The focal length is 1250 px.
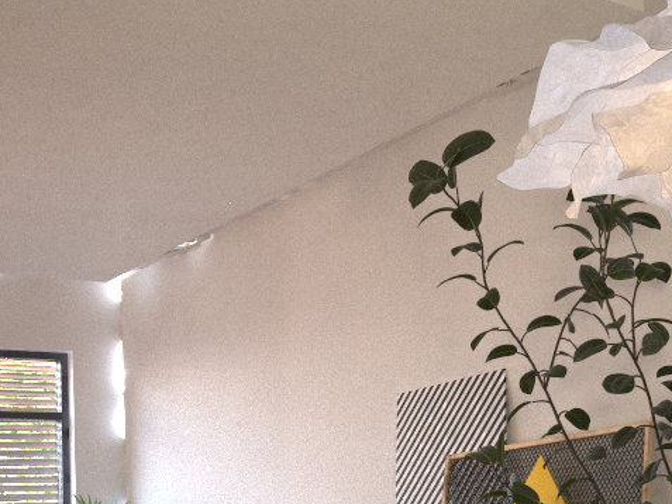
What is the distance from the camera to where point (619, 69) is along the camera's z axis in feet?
7.32

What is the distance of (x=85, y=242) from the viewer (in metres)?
9.05

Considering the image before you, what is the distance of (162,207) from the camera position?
327 inches

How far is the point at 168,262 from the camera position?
10029 millimetres

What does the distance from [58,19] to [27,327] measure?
5062 mm

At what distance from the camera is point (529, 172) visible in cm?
237

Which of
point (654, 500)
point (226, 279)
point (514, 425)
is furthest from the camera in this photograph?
point (226, 279)

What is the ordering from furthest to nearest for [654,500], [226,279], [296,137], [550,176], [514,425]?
[226,279] → [296,137] → [514,425] → [654,500] → [550,176]

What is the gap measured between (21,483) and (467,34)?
591 centimetres

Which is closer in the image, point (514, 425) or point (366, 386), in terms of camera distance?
point (514, 425)

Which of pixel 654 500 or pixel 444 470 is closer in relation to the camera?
pixel 654 500

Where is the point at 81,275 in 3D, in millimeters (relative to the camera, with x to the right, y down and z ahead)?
(-1996, 190, 9964)

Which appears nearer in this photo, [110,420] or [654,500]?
[654,500]

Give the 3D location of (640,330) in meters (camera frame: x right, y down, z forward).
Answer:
(1.46, 0.37, 5.90)

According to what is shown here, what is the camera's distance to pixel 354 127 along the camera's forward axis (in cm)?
700

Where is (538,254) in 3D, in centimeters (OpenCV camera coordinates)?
(107, 1, 653)

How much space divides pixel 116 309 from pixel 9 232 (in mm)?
2066

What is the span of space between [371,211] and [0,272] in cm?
341

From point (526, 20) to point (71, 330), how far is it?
5.79 meters

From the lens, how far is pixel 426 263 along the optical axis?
731cm

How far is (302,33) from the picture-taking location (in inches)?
227

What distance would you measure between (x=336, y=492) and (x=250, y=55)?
309 centimetres

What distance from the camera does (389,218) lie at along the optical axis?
765cm
